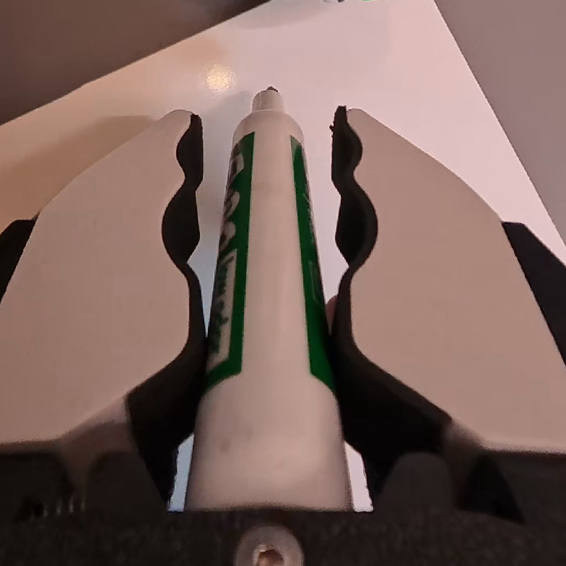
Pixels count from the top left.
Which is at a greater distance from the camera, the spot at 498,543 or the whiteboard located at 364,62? The whiteboard located at 364,62.
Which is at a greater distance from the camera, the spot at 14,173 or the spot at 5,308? The spot at 14,173.
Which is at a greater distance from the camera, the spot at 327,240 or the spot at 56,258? The spot at 327,240.
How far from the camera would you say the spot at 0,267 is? Around 3.4 in.
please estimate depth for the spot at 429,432 Around 2.8 in.
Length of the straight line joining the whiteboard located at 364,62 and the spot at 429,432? Around 5.0 in.
